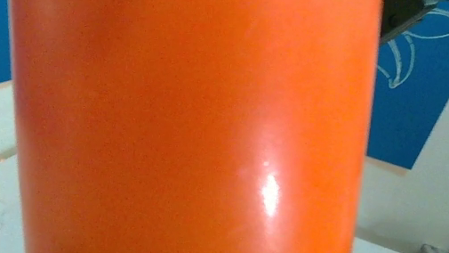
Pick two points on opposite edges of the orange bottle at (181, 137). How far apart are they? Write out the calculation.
Physical size ≈ 5.3 cm
Opposite edges: (18, 137), (365, 137)
Apparent size = 365 − 18 = 347 px
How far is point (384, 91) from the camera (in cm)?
56.1
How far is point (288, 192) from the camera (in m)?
0.047
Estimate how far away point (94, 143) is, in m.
0.047
